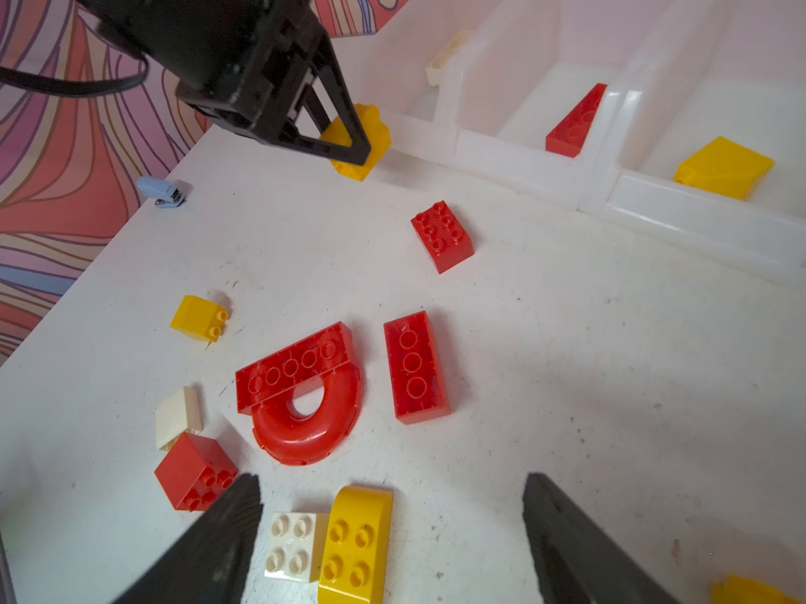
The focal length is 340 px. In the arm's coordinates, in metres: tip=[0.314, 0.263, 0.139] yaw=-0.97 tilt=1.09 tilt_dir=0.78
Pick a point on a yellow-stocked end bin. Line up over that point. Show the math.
Yellow-stocked end bin: pixel (711, 221)
Going straight down, the gripper lands at: (463, 521)
Error right in the image ≈ 0.156 m
Error up in the image ≈ 0.125 m
Image right, in the arm's axes = (cos(yaw), sin(yaw)) = (cos(-0.97), sin(-0.97)) = (0.565, -0.825)
Image up, in the arm's axes = (-sin(yaw), cos(yaw)) = (0.825, 0.565)
Move = error right × image right + error up × image up = 0.156 × (0.565, -0.825) + 0.125 × (0.825, 0.565) = (0.191, -0.058) m
Goal = tip + move = (0.314, 0.263) + (0.191, -0.058) = (0.505, 0.205) m
Length of the move = √(0.191² + (-0.058)²) = 0.200 m
Lined up to begin with (within 0.02 m)? 0.200 ≥ 0.02, so no
